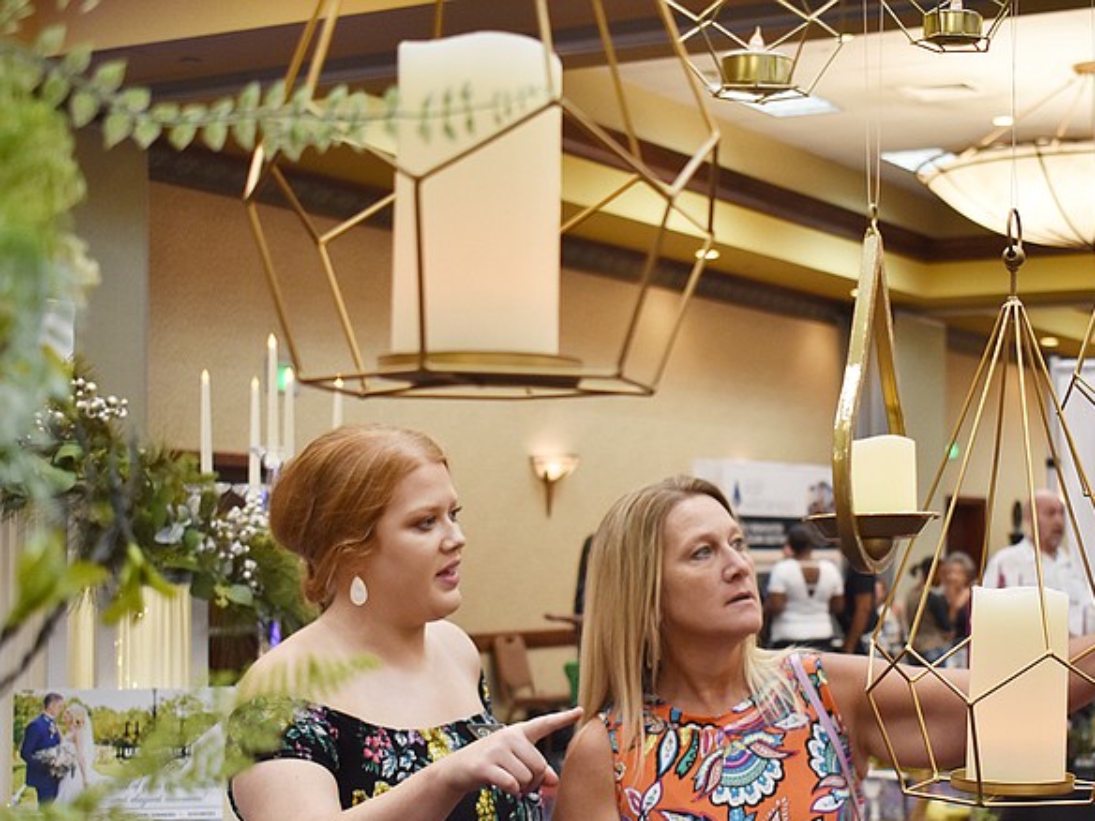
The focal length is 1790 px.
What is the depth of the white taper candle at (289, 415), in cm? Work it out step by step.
Opposite edges: (290, 367), (288, 459)
True size ≈ 15.3 cm
Size in pixels = sqrt((290 - 288)^2 + (459 - 367)^2) = 92 px
Depth = focal length * true size / size in pixels = 1790 * 15.3 / 92 = 297.7 cm
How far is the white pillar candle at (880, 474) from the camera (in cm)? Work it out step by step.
Opposite edges: (884, 434), (884, 514)
True size ≈ 7.3 cm
Size in pixels = 514 - 434 = 80 px
Depth = focal length * true size / size in pixels = 1790 * 7.3 / 80 = 163.3 cm
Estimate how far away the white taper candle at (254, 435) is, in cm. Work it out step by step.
Opposite edges: (256, 376), (254, 495)
True size ≈ 19.4 cm
Size in pixels = sqrt((256 - 254)^2 + (495 - 376)^2) = 119 px
Depth = focal length * true size / size in pixels = 1790 * 19.4 / 119 = 291.8 cm
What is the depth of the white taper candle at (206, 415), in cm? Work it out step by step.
Opposite edges: (204, 369), (207, 475)
True size ≈ 16.6 cm
Size in pixels = sqrt((207 - 204)^2 + (475 - 369)^2) = 106 px
Depth = focal length * true size / size in pixels = 1790 * 16.6 / 106 = 280.3 cm
